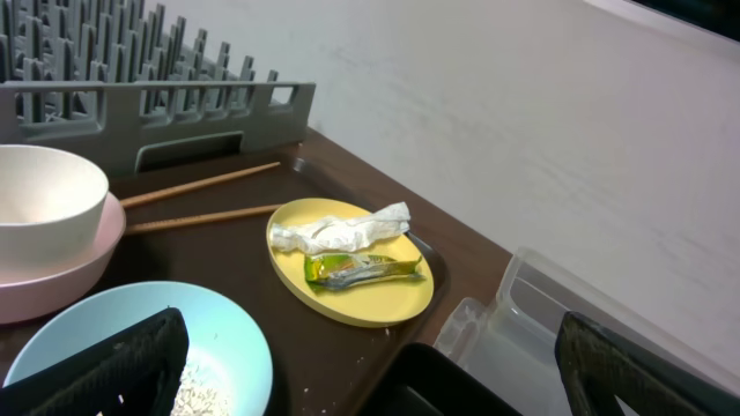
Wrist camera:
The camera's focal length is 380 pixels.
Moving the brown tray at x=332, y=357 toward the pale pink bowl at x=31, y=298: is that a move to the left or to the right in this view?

left

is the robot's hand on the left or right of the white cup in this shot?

right

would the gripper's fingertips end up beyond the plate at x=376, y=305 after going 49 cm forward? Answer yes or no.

yes

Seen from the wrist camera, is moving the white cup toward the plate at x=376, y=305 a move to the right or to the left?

right

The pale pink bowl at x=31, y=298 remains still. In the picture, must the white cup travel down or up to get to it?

down

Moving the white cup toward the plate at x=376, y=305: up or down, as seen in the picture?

down

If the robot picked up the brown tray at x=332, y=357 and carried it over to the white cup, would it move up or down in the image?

up

